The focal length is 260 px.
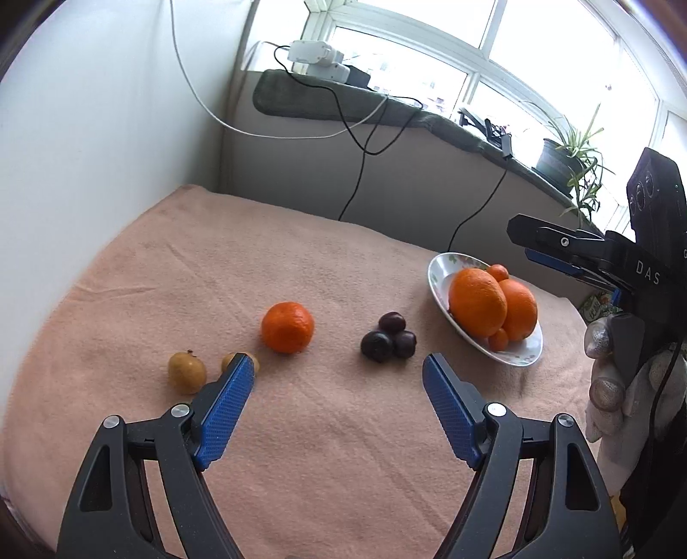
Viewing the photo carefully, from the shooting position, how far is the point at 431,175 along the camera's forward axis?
0.442 meters

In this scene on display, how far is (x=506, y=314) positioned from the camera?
226 millimetres

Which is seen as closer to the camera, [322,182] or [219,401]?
[219,401]

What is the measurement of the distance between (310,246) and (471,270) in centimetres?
18.2

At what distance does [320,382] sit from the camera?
190 millimetres

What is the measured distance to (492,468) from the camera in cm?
4.6

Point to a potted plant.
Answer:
(566,150)

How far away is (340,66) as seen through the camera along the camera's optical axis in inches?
13.74

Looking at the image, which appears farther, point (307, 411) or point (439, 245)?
point (439, 245)

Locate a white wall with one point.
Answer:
(107, 150)

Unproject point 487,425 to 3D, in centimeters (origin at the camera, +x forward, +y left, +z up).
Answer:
(6.5, -4.7, -4.4)

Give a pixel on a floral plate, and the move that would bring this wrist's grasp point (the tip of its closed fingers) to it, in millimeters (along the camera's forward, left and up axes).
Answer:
[437,275], offset (169, -118, 48)

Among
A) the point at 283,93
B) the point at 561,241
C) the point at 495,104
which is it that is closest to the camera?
the point at 561,241

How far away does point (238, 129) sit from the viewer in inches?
15.92

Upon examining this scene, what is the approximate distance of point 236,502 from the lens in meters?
0.108

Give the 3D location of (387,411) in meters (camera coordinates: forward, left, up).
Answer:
(0.183, -0.037, -0.095)

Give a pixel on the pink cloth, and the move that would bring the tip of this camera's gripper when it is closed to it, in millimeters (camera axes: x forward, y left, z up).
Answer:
(300, 430), offset (26, 25, -61)

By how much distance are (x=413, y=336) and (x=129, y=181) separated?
342mm

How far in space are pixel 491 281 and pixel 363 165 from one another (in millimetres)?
315

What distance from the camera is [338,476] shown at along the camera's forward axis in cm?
13.8

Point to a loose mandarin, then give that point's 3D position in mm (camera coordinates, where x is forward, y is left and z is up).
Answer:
(287, 326), at (185, 36, -29)

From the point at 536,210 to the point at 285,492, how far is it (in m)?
0.669
